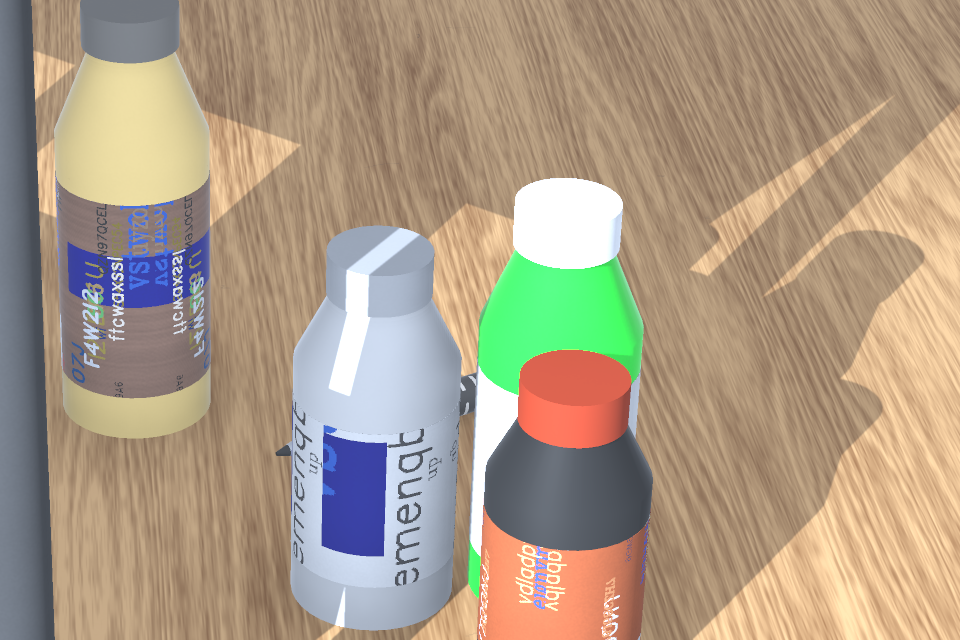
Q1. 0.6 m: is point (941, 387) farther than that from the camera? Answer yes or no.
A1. Yes

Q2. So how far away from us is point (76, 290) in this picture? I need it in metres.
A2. From where the picture was taken, point (76, 290) is about 0.919 m away.

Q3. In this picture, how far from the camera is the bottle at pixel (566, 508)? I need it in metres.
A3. The range from the camera to the bottle at pixel (566, 508) is 0.781 m.

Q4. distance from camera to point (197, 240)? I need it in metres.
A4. The distance between the lens and point (197, 240) is 0.917 m.

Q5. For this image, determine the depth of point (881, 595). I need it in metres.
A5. From the lens, point (881, 595) is about 0.878 m away.

